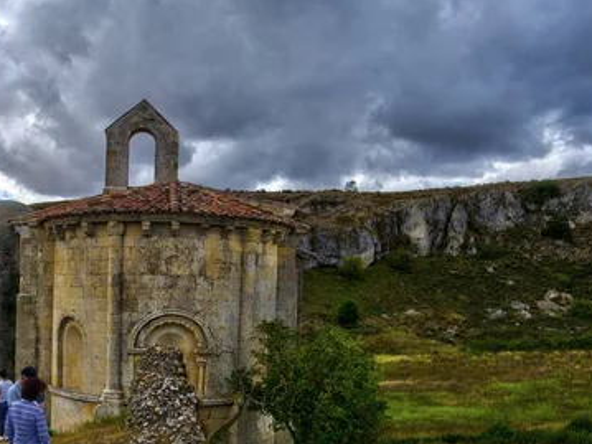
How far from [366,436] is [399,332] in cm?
4364

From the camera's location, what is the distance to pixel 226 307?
14.2 m

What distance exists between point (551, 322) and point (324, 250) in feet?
81.8

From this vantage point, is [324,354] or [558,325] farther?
[558,325]

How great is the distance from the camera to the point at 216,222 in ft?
45.7

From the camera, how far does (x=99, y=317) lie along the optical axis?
45.9 feet

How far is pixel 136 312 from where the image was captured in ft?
45.0

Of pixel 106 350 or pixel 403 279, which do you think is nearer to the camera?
pixel 106 350

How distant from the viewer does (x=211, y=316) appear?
551 inches

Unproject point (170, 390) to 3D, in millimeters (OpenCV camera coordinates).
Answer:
(-2146, 2883, 10680)

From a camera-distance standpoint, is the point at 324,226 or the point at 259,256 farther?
the point at 324,226

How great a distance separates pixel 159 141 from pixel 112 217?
13.6 feet

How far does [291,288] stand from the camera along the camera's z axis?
17076 millimetres

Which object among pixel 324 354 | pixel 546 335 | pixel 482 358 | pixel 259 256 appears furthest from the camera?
pixel 546 335

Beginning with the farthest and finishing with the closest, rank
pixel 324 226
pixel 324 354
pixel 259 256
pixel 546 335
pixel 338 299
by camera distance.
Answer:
pixel 324 226
pixel 338 299
pixel 546 335
pixel 259 256
pixel 324 354

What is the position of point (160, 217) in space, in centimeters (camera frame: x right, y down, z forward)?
(-291, -10, 1352)

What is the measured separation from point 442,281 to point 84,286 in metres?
60.3

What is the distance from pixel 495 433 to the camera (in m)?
24.8

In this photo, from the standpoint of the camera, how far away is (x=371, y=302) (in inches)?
2529

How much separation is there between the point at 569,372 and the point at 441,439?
18.4 meters

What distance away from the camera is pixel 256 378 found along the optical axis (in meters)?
14.2

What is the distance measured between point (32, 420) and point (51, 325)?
9454 mm

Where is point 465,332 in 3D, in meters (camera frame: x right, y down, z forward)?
(14.70, 9.68, 56.83)
